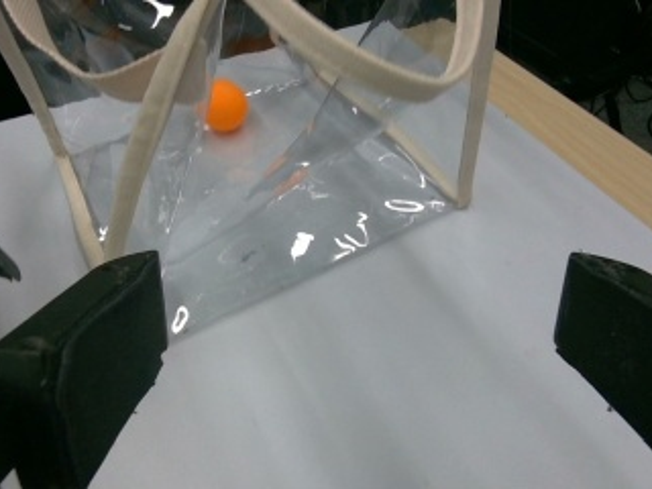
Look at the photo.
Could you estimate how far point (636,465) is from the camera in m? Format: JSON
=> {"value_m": 0.222}
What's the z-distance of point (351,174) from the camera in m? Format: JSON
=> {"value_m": 0.348}
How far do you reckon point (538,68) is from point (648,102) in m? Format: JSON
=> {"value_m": 0.364}
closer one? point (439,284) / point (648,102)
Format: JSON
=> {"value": "point (439,284)"}
